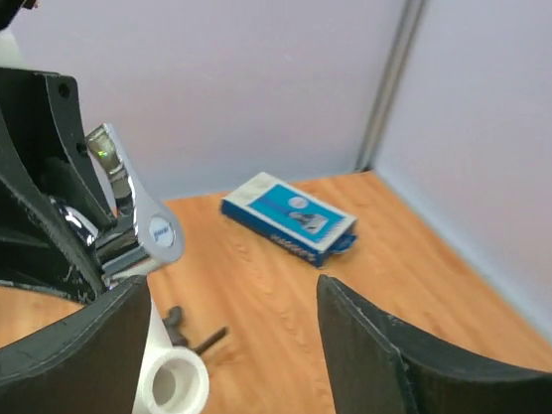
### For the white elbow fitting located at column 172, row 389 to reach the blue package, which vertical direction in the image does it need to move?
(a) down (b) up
(b)

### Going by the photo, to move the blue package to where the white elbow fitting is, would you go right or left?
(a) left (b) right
(a)

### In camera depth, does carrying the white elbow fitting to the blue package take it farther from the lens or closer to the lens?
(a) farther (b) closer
(a)

